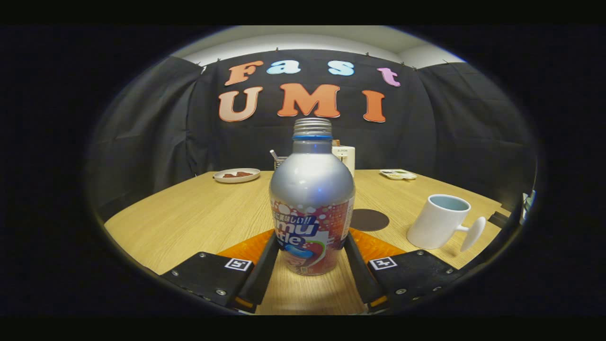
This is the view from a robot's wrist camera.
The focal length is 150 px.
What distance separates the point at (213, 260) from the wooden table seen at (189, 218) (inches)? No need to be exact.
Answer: 9 in
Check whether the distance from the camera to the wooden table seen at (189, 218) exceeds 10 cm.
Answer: Yes
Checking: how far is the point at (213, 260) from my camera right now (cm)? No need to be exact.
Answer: 7 cm
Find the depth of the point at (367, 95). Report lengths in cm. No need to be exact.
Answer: 64 cm
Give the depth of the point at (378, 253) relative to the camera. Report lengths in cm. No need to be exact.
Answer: 9 cm
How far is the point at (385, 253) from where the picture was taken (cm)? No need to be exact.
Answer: 8 cm
